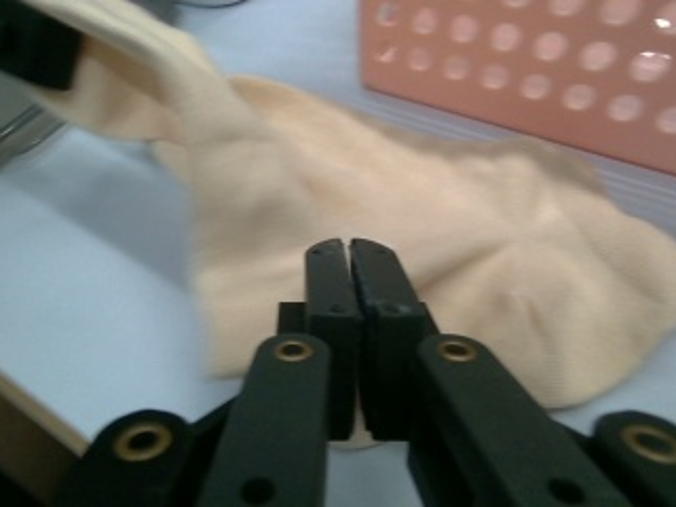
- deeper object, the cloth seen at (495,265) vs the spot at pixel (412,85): The spot at pixel (412,85)
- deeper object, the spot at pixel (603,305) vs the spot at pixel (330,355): The spot at pixel (603,305)
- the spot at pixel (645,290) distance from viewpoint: 4.9 in
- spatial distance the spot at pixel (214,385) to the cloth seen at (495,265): 3.4 in
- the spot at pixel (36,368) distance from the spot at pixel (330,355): 4.3 in
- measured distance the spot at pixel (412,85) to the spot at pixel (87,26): 5.0 in
